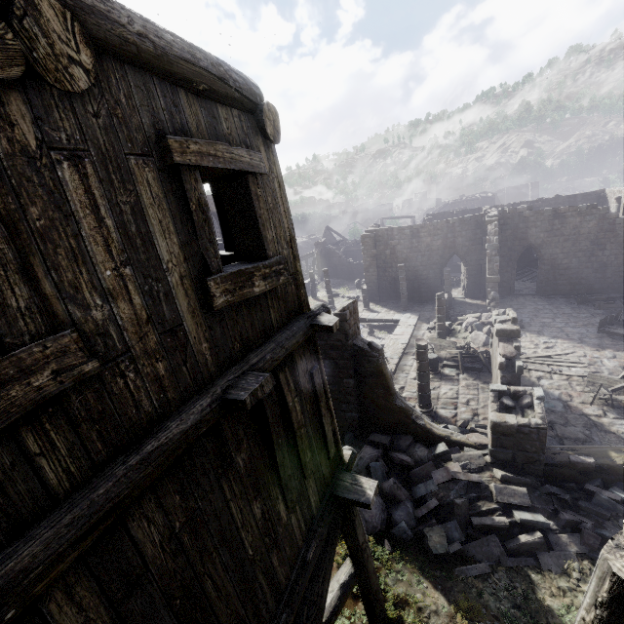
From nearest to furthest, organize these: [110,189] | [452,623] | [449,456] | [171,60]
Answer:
[110,189], [171,60], [452,623], [449,456]

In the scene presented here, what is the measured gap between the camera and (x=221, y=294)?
2.81 meters

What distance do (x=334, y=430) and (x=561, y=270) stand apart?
2672 centimetres

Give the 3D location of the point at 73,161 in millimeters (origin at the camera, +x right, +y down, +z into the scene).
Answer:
(-1423, -899, 1862)

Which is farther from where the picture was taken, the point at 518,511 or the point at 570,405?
the point at 570,405

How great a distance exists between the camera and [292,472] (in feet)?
12.8

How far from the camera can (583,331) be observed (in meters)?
18.4

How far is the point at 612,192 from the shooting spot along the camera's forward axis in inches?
1046

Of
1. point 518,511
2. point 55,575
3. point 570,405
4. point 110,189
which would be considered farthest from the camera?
point 570,405

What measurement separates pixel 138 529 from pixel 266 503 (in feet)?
5.18

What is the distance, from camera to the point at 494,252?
68.7 ft

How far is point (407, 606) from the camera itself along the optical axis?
6.87 m

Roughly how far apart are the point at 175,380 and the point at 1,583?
1280 millimetres

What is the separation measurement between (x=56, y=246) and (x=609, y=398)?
1735 centimetres

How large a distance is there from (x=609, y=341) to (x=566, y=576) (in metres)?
14.7

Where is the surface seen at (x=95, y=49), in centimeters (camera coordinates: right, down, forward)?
(-139, -168, 200)

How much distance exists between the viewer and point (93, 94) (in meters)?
1.98

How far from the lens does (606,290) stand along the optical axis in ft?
74.9

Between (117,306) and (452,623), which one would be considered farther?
(452,623)

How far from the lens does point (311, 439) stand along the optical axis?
4.42m

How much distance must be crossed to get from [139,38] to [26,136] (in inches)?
45.8

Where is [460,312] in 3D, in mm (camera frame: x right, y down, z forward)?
(11564, 38, 24266)
